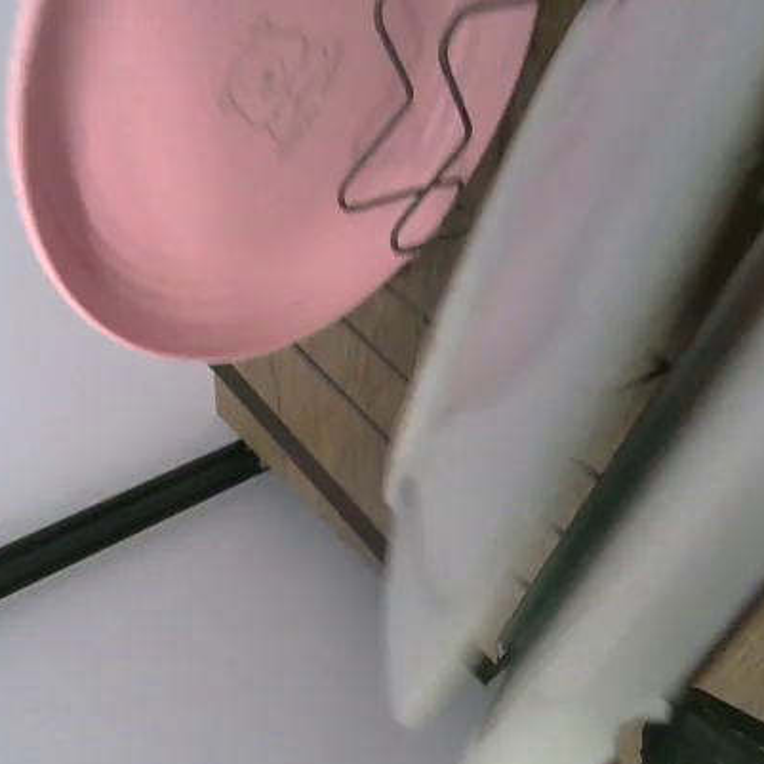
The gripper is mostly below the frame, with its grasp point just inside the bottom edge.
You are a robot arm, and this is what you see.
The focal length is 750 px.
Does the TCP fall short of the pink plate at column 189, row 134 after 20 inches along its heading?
no
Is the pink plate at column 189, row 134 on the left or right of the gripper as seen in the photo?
left
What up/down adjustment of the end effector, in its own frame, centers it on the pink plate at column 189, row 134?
up: 2.6 inches
